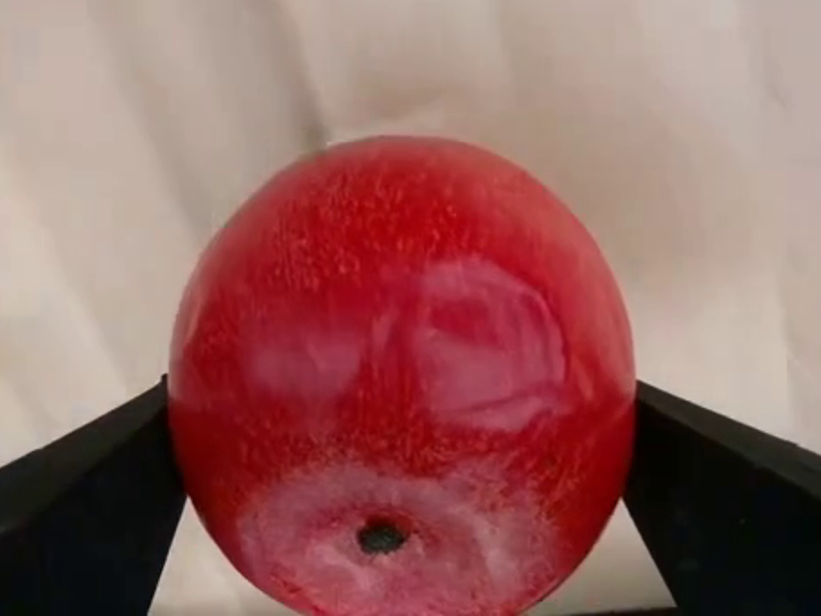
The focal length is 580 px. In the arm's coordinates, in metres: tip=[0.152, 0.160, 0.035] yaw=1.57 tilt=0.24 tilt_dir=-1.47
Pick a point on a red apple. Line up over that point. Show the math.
Red apple: at (401, 374)
Spot straight below the gripper: (406, 393)
Gap right in the picture ≈ 0.004 m
Gap up in the picture ≈ 0.022 m
Picture right, in the arm's axes = (cos(yaw), sin(yaw)) = (cos(1.57), sin(1.57)) = (0.001, 1.000)
Picture up, in the arm's axes = (-sin(yaw), cos(yaw)) = (-1.000, 0.001)
Move = gap right × picture right + gap up × picture up = 0.004 × (0.001, 1.000) + 0.022 × (-1.000, 0.001) = (-0.022, 0.004) m
New position = tip + move = (0.152, 0.160) + (-0.022, 0.004) = (0.130, 0.164) m
Distance to move = √((-0.022)² + 0.004²) = 0.022 m
Already lined up (within 0.02 m)? 0.022 ≥ 0.02, so no
